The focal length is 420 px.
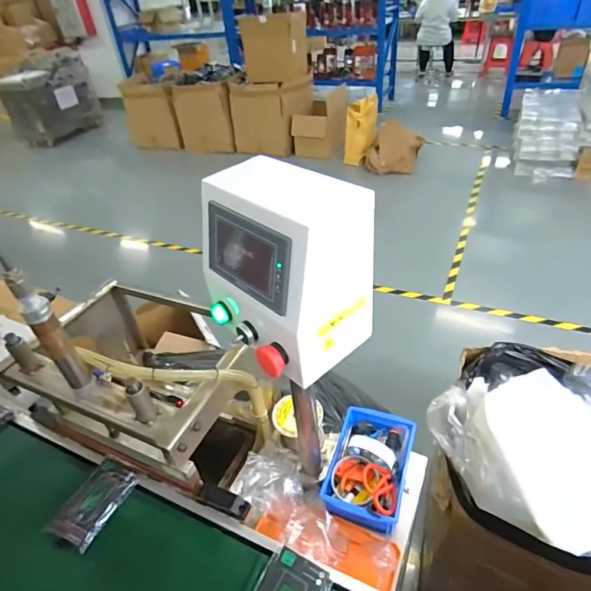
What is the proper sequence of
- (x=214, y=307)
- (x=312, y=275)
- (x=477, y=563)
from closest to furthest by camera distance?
1. (x=312, y=275)
2. (x=214, y=307)
3. (x=477, y=563)

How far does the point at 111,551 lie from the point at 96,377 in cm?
27.2

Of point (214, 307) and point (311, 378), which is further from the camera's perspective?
point (214, 307)

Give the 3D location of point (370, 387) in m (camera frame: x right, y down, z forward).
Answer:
(0.495, 0.607, 2.761)

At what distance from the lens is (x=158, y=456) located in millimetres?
694

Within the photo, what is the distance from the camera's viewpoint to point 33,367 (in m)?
0.69

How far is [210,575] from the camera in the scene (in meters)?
0.65

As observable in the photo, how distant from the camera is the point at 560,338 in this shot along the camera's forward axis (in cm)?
197.1

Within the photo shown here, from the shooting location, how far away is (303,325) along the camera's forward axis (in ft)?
1.41

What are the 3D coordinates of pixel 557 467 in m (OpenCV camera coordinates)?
(0.553, 0.363, 0.887)

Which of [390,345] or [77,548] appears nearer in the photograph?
[77,548]

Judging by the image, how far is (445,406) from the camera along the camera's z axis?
985 millimetres

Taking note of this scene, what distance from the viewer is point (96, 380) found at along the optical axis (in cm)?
66.1

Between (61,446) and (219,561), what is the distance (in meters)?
0.42

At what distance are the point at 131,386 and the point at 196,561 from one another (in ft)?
1.05

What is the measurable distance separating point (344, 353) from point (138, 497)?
46.9 centimetres

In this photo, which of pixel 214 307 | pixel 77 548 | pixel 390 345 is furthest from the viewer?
pixel 390 345

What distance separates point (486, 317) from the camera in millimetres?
2167

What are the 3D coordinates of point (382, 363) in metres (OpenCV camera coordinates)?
(0.568, 0.441, 2.741)

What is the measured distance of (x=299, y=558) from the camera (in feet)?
2.01

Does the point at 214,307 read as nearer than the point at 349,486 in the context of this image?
Yes

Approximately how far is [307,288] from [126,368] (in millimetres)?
369

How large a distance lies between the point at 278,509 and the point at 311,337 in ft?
1.48
